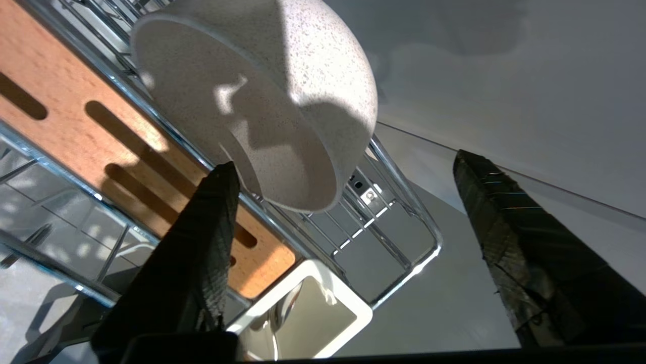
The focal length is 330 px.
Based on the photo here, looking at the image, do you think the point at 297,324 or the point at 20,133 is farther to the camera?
the point at 297,324

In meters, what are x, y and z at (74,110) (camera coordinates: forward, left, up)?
(0.159, 0.122, 0.037)

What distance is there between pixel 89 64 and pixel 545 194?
1.119 ft

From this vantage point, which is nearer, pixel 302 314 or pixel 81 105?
pixel 81 105

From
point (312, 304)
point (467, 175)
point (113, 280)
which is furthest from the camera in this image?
point (113, 280)

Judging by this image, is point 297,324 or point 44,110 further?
point 297,324

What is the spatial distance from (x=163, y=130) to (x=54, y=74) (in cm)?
5.2

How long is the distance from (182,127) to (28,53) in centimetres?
7.1

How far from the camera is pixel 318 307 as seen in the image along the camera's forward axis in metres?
0.26

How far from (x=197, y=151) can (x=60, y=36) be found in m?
0.08

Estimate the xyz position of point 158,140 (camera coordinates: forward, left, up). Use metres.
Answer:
(0.174, 0.088, 0.024)

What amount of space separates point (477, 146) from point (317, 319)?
218 mm

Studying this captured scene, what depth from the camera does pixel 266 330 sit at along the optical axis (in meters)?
0.24

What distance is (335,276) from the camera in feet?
0.74

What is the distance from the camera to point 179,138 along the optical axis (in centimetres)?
17.7

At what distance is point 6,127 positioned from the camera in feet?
0.50

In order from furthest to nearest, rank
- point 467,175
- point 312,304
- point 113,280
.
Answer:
point 113,280 > point 312,304 > point 467,175

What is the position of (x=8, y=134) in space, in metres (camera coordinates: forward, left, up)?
(0.155, 0.150, 0.025)

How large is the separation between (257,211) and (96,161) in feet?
0.29

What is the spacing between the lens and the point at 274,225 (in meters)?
0.21

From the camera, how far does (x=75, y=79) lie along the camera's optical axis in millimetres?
155

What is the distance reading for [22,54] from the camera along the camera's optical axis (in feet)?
0.48

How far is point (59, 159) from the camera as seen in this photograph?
163 mm
